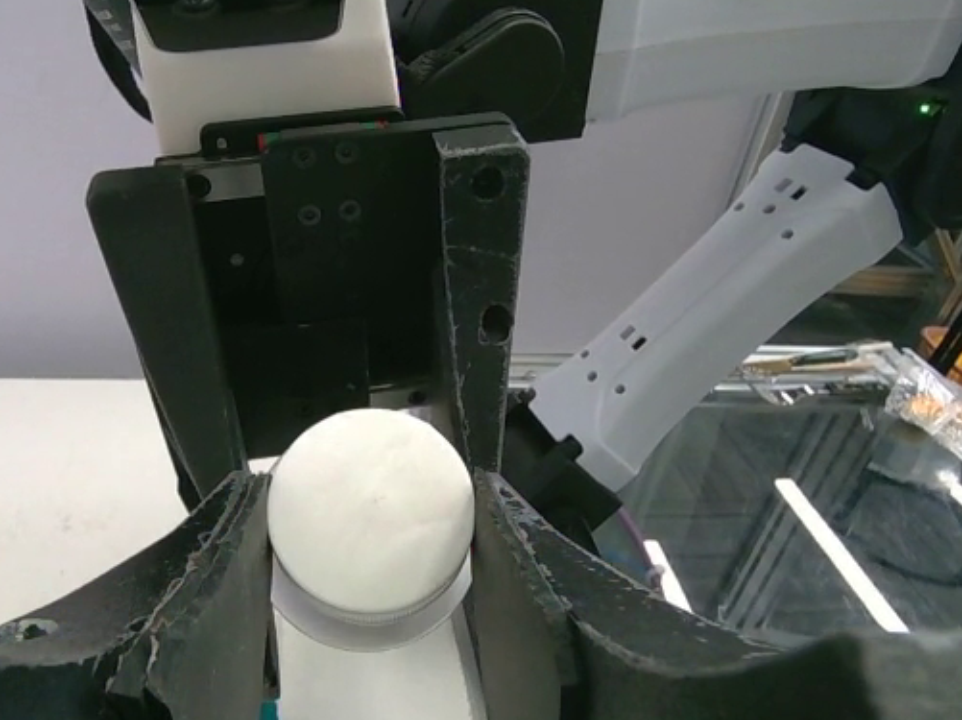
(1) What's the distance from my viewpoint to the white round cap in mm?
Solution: 139 mm.
